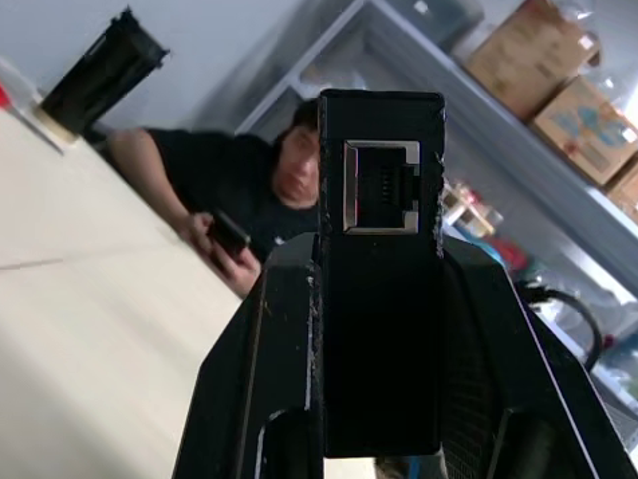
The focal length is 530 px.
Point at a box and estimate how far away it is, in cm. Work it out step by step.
Position in the image: (382, 326)
Edge pixels: (376, 456), (381, 92)
Apparent size = sqrt((381 - 376)**2 + (456 - 92)**2) = 364 px
Real size ~ 5.9 cm
Distance = focal length * real size / apparent size = 530 * 5.9 / 364 = 8.6 cm
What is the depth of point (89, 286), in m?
0.436
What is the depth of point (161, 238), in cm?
72.5
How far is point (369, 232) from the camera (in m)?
0.086
